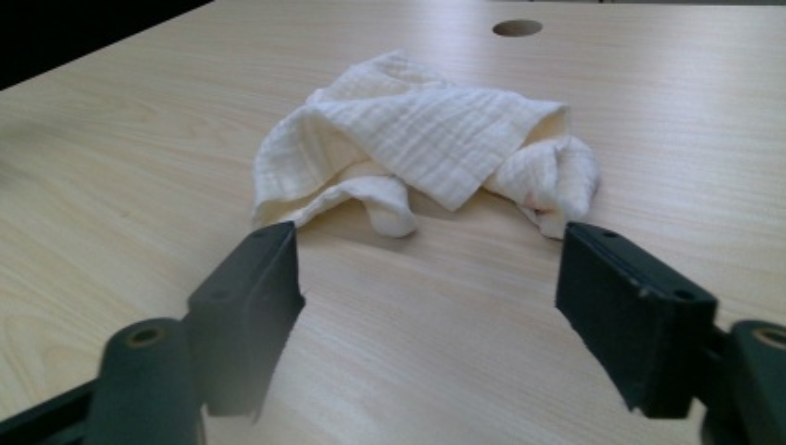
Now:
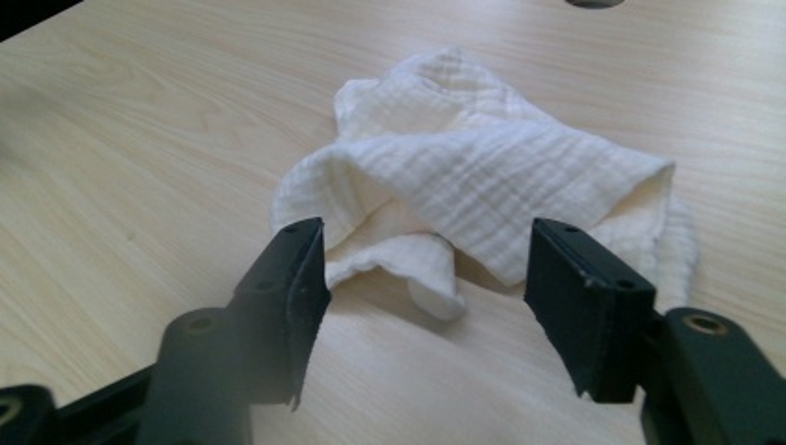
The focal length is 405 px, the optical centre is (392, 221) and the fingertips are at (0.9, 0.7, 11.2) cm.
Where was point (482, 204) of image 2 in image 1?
[425, 144]
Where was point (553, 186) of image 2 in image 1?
[479, 126]
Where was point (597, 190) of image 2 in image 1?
[513, 126]
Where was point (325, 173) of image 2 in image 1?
[298, 130]
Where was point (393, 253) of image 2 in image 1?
[356, 183]
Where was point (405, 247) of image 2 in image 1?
[365, 181]
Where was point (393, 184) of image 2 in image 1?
[353, 130]
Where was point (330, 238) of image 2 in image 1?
[303, 187]
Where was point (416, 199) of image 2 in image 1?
[372, 142]
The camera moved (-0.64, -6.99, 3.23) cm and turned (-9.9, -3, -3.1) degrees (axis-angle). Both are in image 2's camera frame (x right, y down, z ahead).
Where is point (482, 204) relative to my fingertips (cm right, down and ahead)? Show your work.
Same point in image 1: (425, 144)
Lens distortion: small
With the camera's turn undone = (425, 144) rotated by (9.9, 3, 3.1) degrees = (455, 70)
Parallax in y = 70 − 204 = -134 px
Pixels from centre = 70 − 221 = -151 px
Depth = (focal length × move down − pixels from centre × move ahead) ÷ parallax = (405 × (-6.99) − (-151) × 3.23) ÷ (-134) = (-2830.95 − (-487.73)) ÷ (-134) = -2343.22 ÷ (-134) = 17.5 cm
Right of the camera = (x − centre x) × depth ÷ focal length = (482 − 392) × 17.5 ÷ 405 = 3.9 cm
Down from the camera = (y − centre y) × depth ÷ focal length = (204 − 221) × 17.5 ÷ 405 = -0.7 cm
From the fingertips = (right, down, depth) − fingertips = (3.9, -0.7, 17.5) − (0.9, 0.7, 11.2) = (3.0, -1.4, 6.3) cm
Would the fingertips close on that exact spot? no
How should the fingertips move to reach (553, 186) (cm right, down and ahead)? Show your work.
Same point in image 1: (479, 126)
Lens distortion: small
With the camera's turn undone = (479, 126) rotated by (9.9, 3, 3.1) degrees = (515, 52)
Parallax in y = 52 − 186 = -134 px
Pixels from centre = 52 − 221 = -169 px
Depth = (focal length × move down − pixels from centre × move ahead) ÷ parallax = (405 × (-6.99) − (-169) × 3.23) ÷ (-134) = (-2830.95 − (-545.87)) ÷ (-134) = -2285.08 ÷ (-134) = 17.1 cm
Right of the camera = (x − centre x) × depth ÷ focal length = (553 − 392) × 17.1 ÷ 405 = 6.8 cm
Down from the camera = (y − centre y) × depth ÷ focal length = (186 − 221) × 17.1 ÷ 405 = -1.5 cm
From the fingertips = (right, down, depth) − fingertips = (6.8, -1.5, 17.1) − (0.9, 0.7, 11.2) = (5.9, -2.2, 5.9) cm
Would the fingertips close on that exact spot? no
